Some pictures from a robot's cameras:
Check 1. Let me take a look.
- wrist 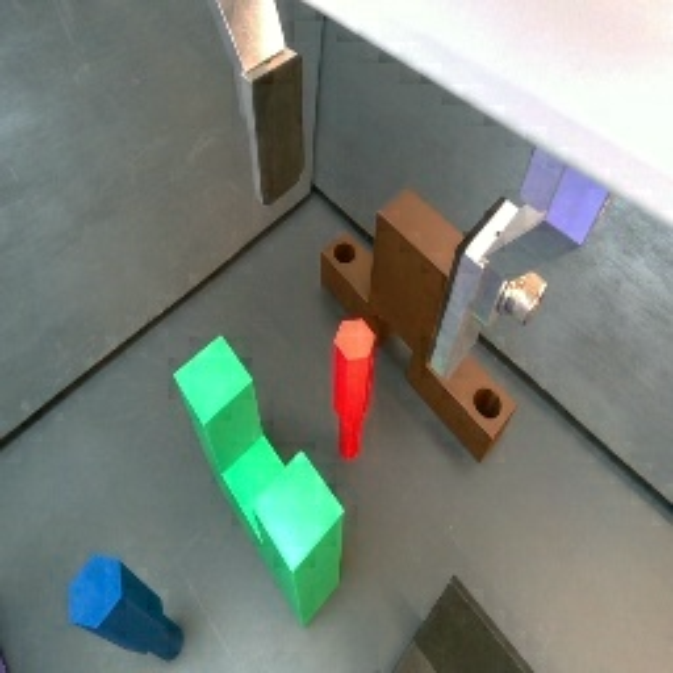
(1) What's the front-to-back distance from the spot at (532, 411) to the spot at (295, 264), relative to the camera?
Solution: Estimated 7.2 cm.
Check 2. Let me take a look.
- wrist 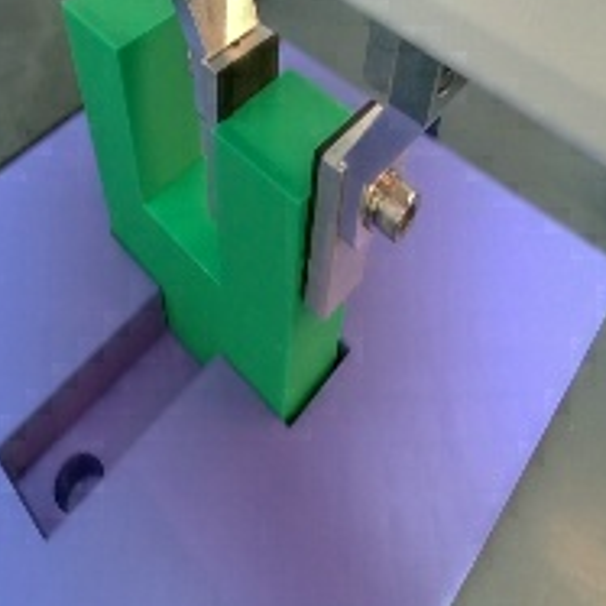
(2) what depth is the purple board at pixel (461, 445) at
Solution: 17.2 cm or so.
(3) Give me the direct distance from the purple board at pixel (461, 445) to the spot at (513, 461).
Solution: Approximately 1.6 cm.
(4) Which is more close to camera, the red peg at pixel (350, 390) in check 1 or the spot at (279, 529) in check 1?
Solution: The spot at (279, 529) in check 1 is the nearer one.
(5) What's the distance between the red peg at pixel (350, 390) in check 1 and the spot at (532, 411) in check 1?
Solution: It comes to 16.9 cm.
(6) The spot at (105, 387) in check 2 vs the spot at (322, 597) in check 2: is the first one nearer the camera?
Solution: nope
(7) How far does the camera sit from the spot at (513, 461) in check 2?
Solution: Estimated at 17.1 cm.
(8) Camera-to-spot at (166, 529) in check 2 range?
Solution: About 15.1 cm.
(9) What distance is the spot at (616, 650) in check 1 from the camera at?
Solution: About 24.5 cm.
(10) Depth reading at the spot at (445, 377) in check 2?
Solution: 18.5 cm, roughly.
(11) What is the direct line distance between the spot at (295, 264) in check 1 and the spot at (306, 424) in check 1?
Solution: roughly 12.9 cm
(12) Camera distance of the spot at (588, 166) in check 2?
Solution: Its depth is about 32.9 cm.
